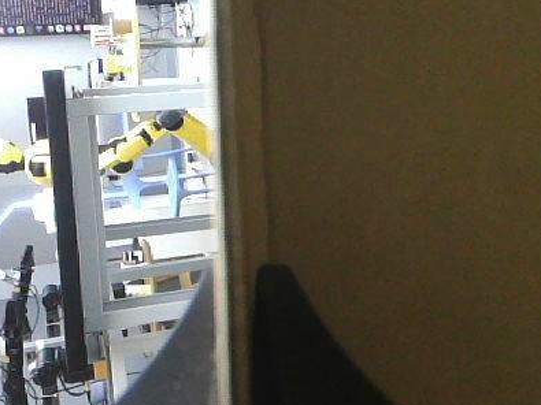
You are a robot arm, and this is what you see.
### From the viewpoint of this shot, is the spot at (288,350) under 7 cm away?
no

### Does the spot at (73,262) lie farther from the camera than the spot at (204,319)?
yes

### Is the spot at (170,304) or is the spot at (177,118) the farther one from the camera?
spot at (177,118)

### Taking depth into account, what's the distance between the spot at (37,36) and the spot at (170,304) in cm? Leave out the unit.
357

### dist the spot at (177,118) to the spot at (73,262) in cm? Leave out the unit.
168

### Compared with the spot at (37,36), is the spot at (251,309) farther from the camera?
no

